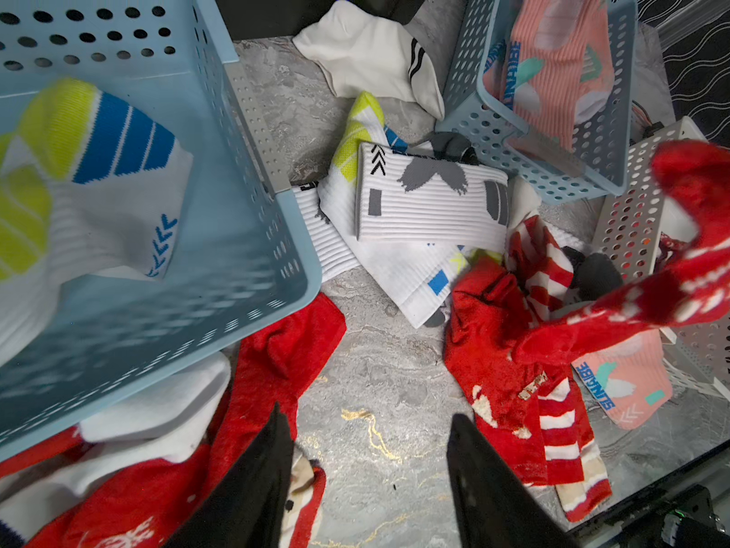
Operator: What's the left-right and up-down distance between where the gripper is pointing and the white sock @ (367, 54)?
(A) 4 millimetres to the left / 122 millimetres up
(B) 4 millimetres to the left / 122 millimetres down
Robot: (A) 4 millimetres to the left / 122 millimetres up
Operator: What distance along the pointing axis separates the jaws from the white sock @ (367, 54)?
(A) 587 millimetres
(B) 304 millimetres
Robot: (B) 304 millimetres
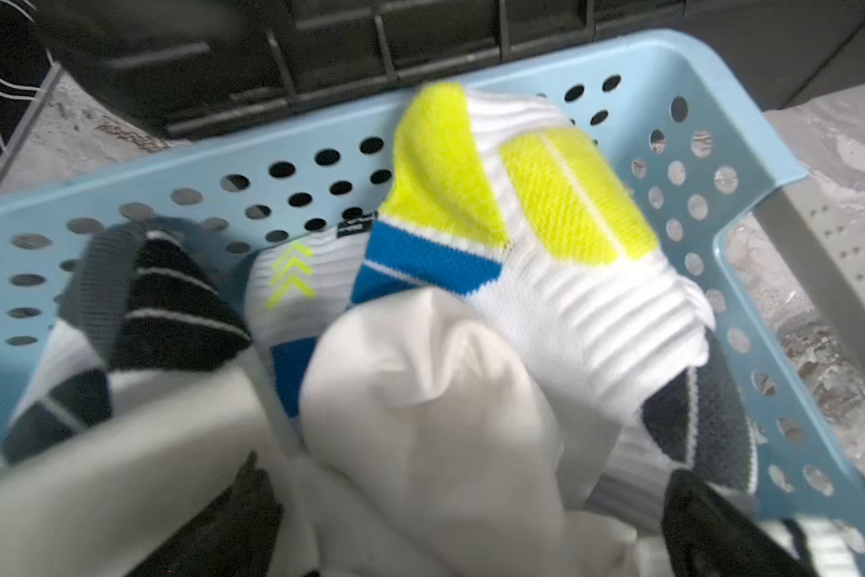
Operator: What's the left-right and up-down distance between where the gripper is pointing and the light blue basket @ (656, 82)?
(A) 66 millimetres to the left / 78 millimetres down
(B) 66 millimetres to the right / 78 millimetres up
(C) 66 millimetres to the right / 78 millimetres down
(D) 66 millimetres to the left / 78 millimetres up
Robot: (B) 66 millimetres to the right / 78 millimetres up
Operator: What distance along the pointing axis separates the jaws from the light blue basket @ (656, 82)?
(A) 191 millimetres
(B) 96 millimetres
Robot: (B) 96 millimetres
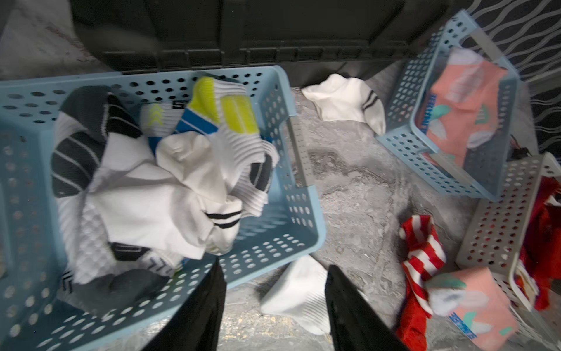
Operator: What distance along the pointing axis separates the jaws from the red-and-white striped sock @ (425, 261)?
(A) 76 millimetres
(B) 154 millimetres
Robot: (B) 154 millimetres
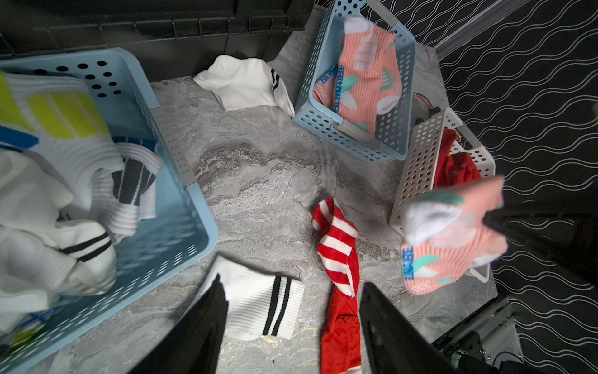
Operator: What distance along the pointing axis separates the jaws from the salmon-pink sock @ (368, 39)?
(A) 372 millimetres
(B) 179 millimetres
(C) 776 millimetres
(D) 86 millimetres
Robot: (A) 372 millimetres
